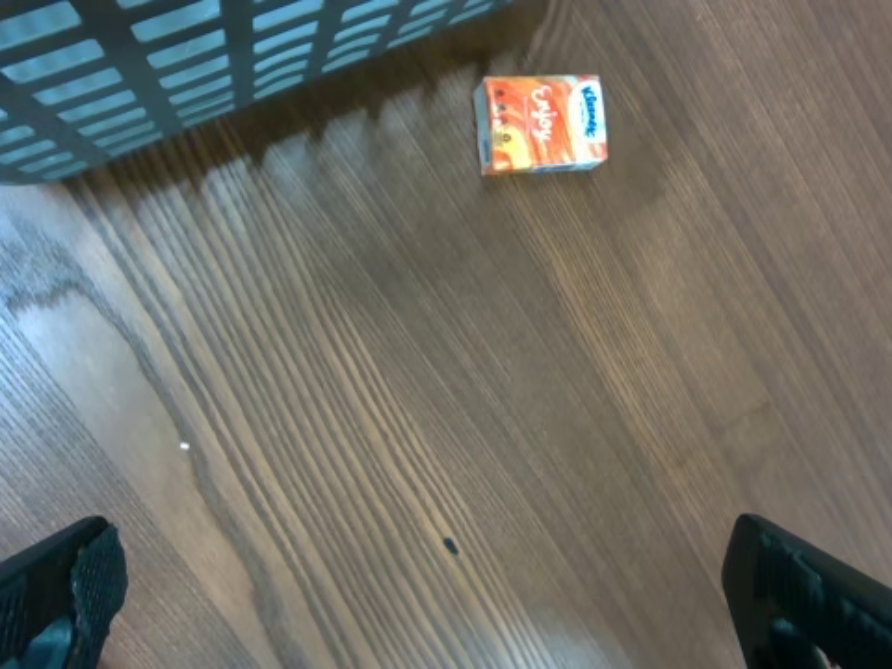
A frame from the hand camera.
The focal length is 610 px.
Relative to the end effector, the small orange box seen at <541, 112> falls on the right.
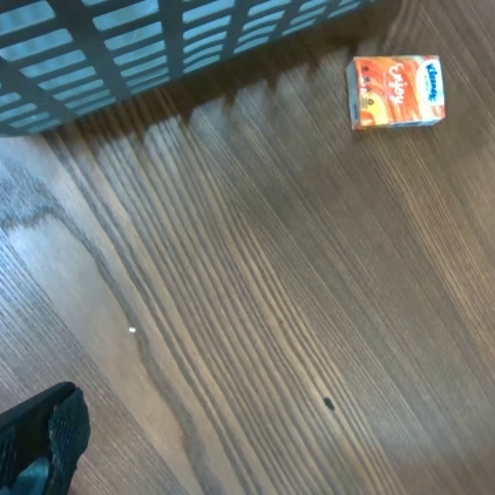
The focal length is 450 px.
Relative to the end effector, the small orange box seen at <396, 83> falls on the right.
